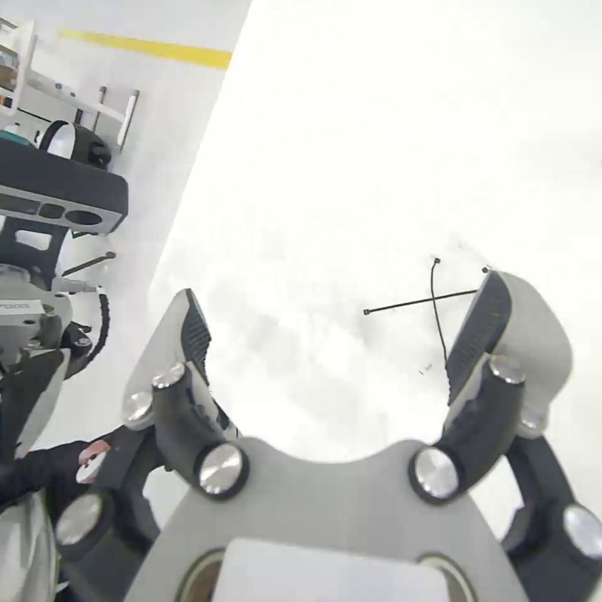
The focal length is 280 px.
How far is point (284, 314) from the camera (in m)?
0.343
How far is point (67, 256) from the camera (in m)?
2.637
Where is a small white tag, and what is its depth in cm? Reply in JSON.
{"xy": [269, 583], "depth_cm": 4.5}
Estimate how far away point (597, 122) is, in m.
0.206
